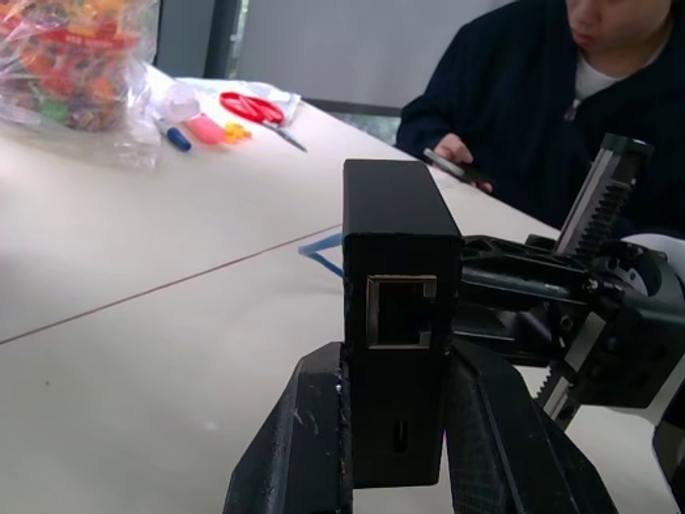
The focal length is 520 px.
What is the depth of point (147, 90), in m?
0.449
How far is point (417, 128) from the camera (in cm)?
87.3
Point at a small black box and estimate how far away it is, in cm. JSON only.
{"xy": [401, 245], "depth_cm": 8.5}
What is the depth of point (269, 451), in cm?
6.7
